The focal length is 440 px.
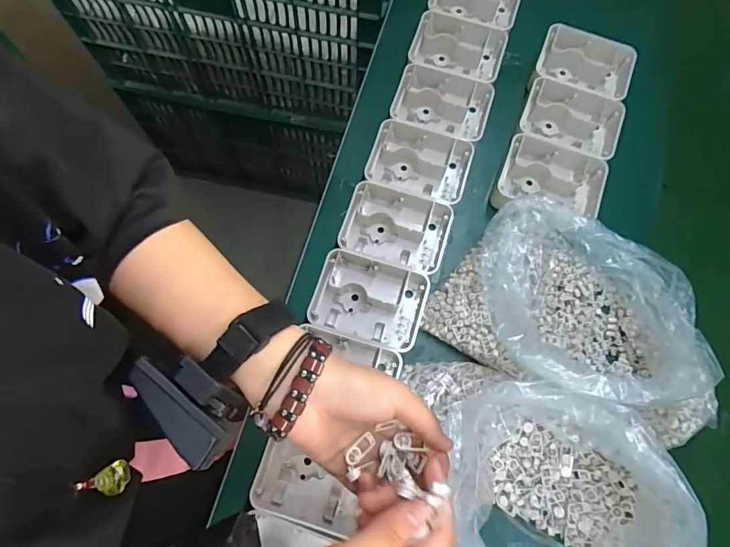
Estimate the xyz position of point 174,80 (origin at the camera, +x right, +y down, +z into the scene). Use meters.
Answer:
(-0.433, -0.438, 0.996)

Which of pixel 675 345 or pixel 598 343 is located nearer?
pixel 675 345

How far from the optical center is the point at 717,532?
1.635ft

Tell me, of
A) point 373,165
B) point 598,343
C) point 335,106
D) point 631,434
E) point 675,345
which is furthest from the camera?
point 335,106

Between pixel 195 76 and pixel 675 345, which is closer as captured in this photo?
pixel 675 345

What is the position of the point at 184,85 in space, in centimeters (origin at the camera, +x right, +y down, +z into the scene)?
(-41.5, -43.2, 100.6)

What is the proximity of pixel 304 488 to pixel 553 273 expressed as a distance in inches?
14.99

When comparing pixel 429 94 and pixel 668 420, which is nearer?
pixel 668 420

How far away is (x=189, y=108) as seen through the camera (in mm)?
1046

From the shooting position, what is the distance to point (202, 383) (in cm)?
24.6

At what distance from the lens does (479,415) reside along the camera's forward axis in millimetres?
437

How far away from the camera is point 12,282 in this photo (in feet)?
0.637

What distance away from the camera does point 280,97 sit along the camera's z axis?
3.185ft

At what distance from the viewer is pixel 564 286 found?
52.6 centimetres

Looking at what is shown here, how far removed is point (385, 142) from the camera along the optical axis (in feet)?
1.942

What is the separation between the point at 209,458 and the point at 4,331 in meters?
0.120

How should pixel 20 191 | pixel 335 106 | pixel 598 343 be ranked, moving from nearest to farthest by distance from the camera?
pixel 20 191, pixel 598 343, pixel 335 106

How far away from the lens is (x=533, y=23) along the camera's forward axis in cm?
83.6

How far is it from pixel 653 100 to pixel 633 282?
0.350 meters

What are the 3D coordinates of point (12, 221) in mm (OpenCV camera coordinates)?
(-168, -25, 207)

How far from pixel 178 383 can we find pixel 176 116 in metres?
1.029

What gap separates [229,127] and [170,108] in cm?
14.1

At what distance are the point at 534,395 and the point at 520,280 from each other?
0.422ft
